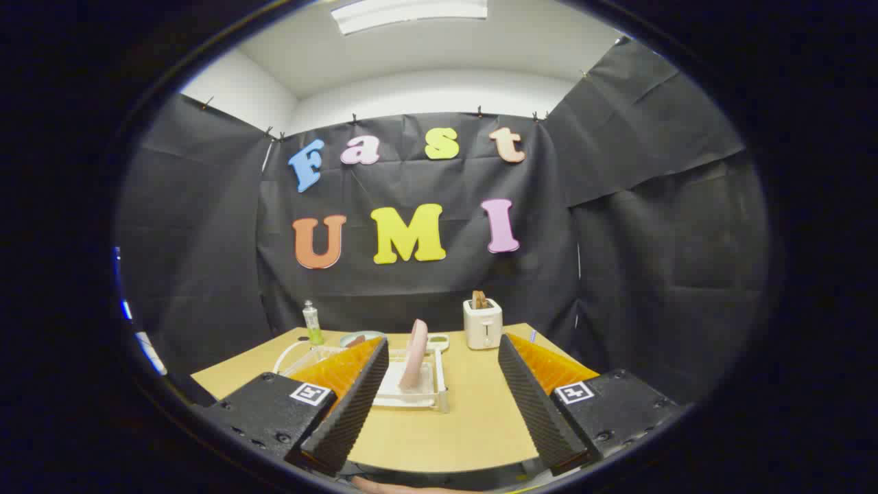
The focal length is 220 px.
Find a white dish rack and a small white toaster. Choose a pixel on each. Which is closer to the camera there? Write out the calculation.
White dish rack: at (410, 387), depth ~ 42.6 cm
Small white toaster: at (483, 324), depth ~ 69.9 cm
Compare the depths: 42.6 < 69.9
Answer: white dish rack
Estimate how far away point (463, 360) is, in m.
0.611
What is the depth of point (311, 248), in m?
0.996
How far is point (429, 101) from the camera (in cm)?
114.4
